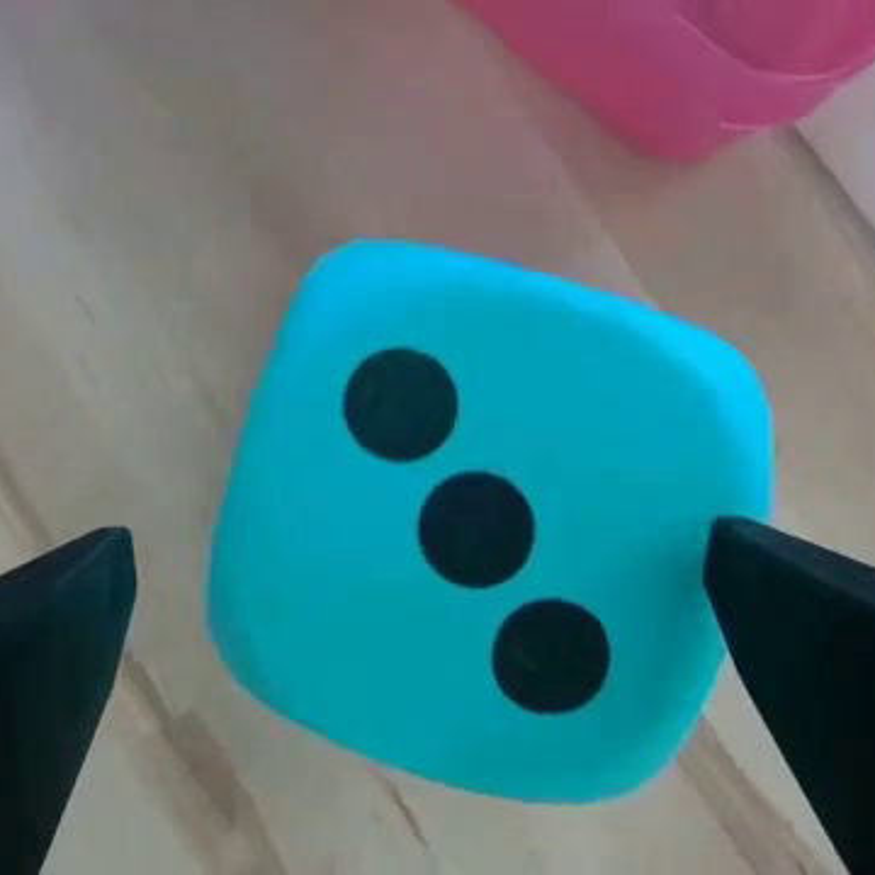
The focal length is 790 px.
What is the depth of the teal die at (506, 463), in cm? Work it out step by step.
Physical span ~ 7.7 cm
Edge pixels: (414, 772), (561, 283)
Span in pixels = sqrt((561 - 414)**2 + (772 - 283)**2) = 511 px
Depth = focal length * physical span / span in pixels = 790 * 7.7 / 511 = 11.9 cm
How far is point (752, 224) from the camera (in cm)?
18.8
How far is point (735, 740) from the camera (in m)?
0.19
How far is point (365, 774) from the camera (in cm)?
20.1
